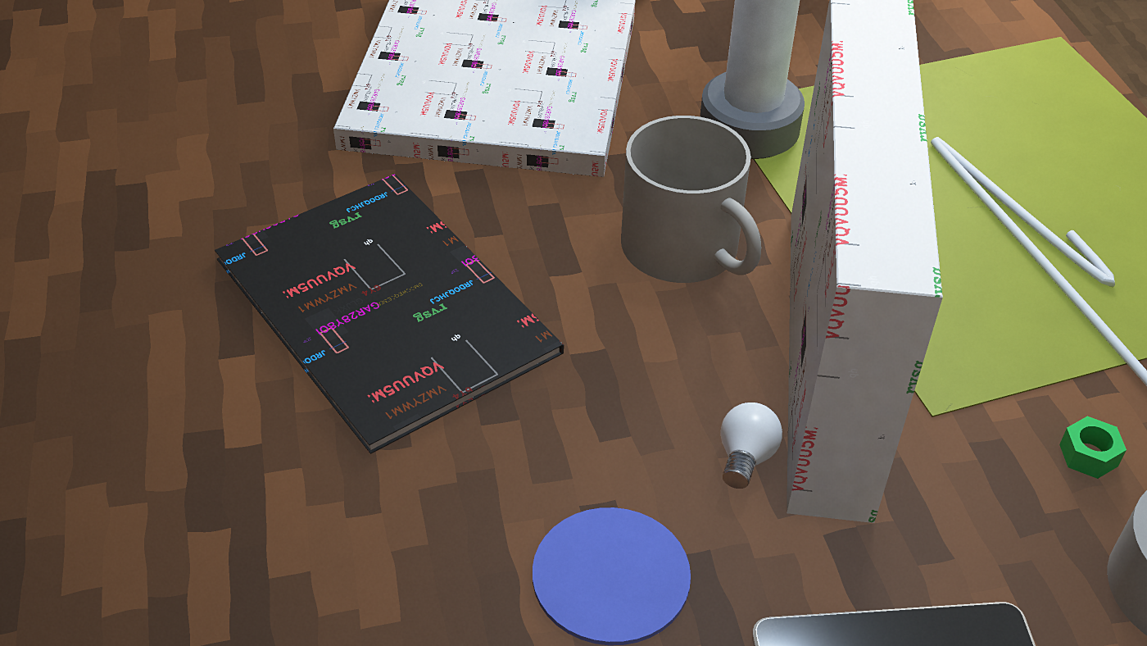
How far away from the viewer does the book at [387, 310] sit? About 90.9 cm
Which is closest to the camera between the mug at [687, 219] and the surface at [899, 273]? The surface at [899, 273]
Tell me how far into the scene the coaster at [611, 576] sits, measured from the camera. About 76.8 cm
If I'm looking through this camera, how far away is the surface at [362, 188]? About 99.8 cm
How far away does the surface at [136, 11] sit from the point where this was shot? About 117.6 cm
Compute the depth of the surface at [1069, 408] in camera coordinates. About 87.0 cm
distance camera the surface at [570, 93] About 106.5 cm
